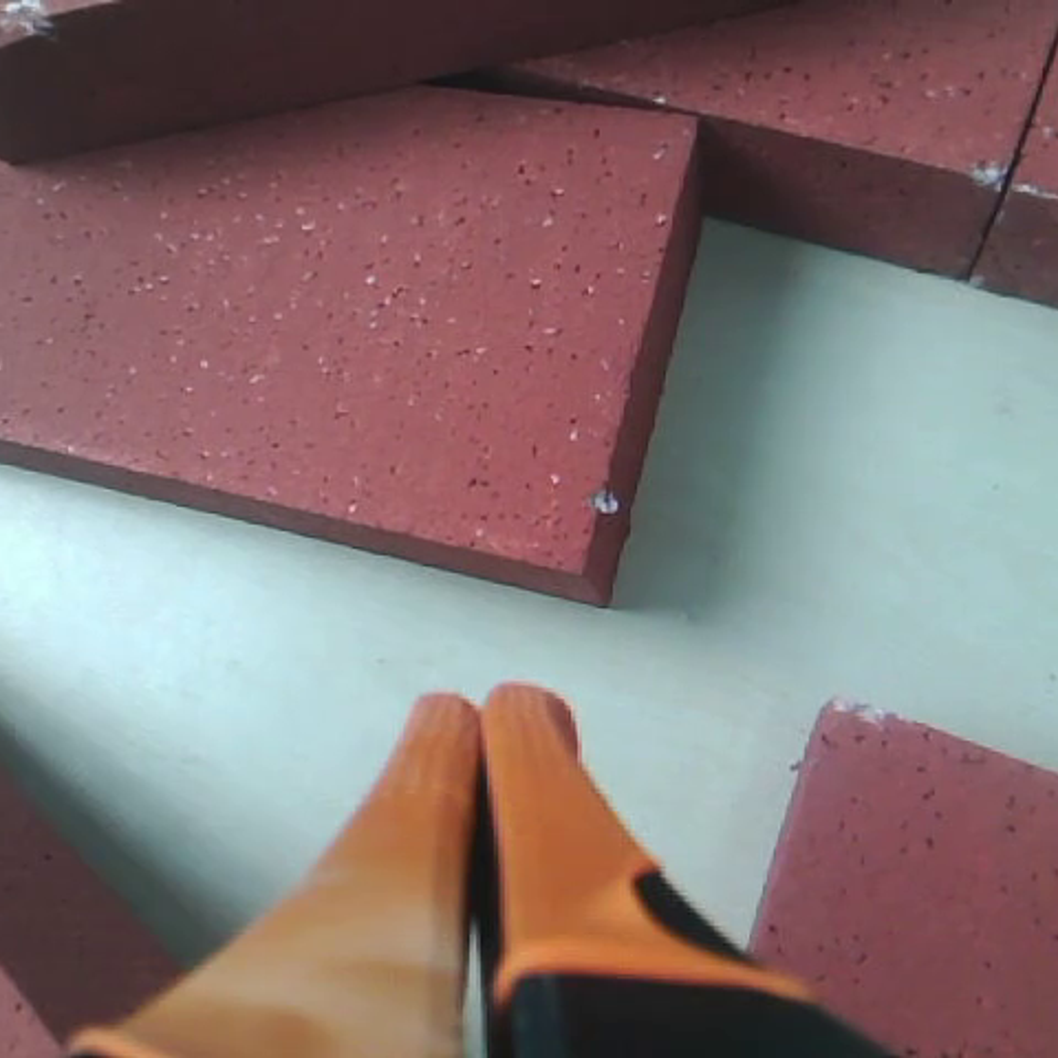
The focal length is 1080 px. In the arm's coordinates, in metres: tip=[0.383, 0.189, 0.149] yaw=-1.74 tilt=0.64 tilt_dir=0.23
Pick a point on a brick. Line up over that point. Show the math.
Brick: at (970, 902)
Where the gripper would land: (652, 753)
Gap right in the image ≈ 0.066 m
Gap up in the image ≈ -0.025 m
Image right, in the arm's axes = (cos(yaw), sin(yaw)) = (cos(-1.74), sin(-1.74)) = (-0.168, -0.986)
Image up, in the arm's axes = (-sin(yaw), cos(yaw)) = (0.986, -0.168)
Move = gap right × image right + gap up × image up = 0.066 × (-0.168, -0.986) + (-0.025) × (0.986, -0.168) = (-0.036, -0.061) m
Goal = tip + move = (0.383, 0.189) + (-0.036, -0.061) = (0.347, 0.128) m
Length of the move = √((-0.036)² + (-0.061)²) = 0.071 m
Lined up to begin with (within 0.02 m)? 0.071 ≥ 0.02, so no
